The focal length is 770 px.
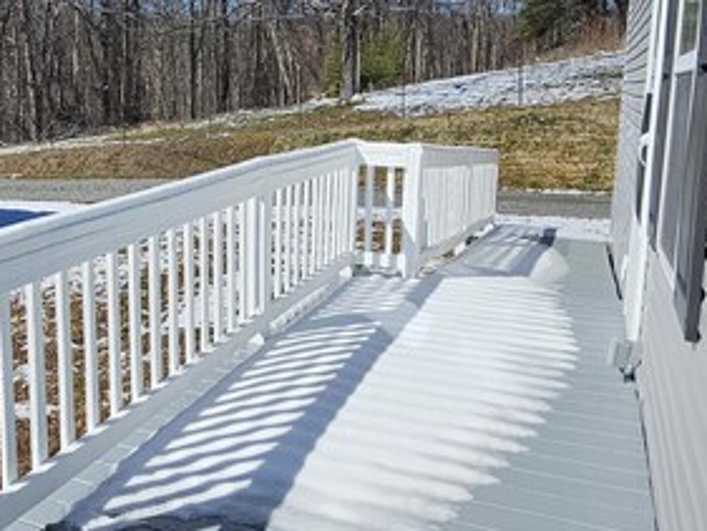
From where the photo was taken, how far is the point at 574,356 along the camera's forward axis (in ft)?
12.9

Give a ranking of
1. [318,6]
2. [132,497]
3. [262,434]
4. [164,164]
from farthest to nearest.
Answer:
1. [318,6]
2. [164,164]
3. [262,434]
4. [132,497]

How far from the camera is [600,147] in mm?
12653

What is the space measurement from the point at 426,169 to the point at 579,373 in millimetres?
1883

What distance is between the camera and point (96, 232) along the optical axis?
2.30 m

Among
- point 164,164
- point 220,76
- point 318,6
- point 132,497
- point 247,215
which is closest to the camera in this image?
point 132,497

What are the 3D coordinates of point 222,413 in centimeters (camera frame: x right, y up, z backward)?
(-52, -57, -299)

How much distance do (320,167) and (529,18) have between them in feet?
80.9

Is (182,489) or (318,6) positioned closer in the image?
(182,489)

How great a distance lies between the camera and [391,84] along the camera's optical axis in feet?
78.4

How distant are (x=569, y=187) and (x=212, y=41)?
21888mm

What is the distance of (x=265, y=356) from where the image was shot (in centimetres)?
362

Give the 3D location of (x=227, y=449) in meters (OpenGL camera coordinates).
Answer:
(-0.45, -0.64, -2.72)

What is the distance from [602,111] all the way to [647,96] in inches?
433

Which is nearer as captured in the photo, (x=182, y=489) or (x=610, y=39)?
(x=182, y=489)

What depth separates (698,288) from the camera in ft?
6.51

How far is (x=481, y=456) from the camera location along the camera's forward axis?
283 cm

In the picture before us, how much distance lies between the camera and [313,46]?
3127 cm

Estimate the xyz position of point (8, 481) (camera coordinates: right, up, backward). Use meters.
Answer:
(-0.96, -0.61, -2.08)

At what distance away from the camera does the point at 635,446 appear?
9.90 ft

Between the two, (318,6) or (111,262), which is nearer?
(111,262)

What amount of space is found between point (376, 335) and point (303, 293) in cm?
48

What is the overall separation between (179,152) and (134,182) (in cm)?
175
